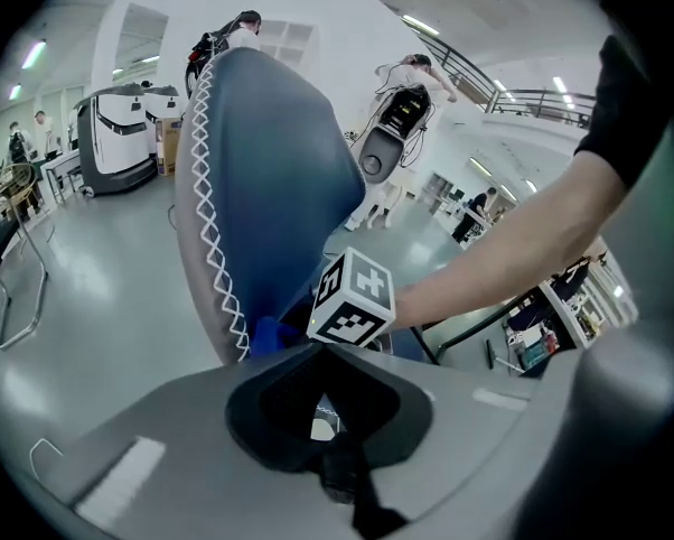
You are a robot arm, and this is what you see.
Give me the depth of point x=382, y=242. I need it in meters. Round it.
I'd estimate 1.8 metres.
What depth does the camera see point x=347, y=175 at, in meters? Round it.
0.3 metres, roughly.
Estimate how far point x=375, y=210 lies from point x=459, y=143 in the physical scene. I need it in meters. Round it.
Estimated: 4.6 metres.
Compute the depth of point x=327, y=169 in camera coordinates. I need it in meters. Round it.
The depth is 0.3 metres.
